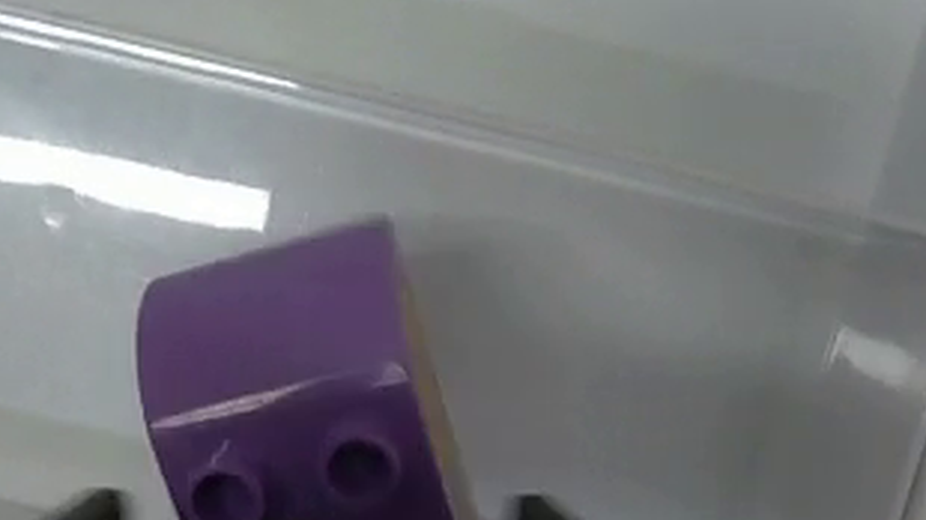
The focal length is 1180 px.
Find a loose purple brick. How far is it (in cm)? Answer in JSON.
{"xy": [306, 470], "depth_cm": 13.2}
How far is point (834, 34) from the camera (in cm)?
18.6
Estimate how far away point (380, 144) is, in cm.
19.0
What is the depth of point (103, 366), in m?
0.20
